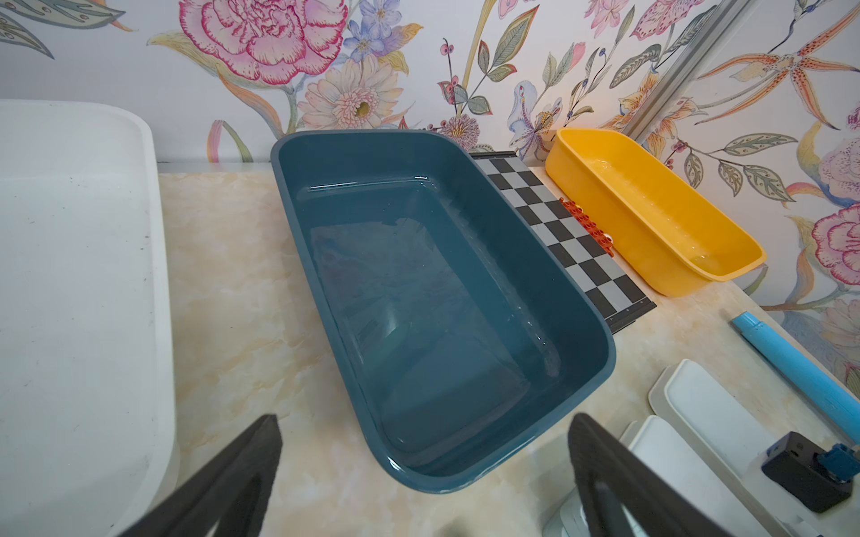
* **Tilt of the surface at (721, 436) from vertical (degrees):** 65
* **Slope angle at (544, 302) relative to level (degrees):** 81
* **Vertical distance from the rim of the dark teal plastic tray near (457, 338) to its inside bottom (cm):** 6.7
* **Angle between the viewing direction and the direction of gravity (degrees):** 42
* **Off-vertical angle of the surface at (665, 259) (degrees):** 10
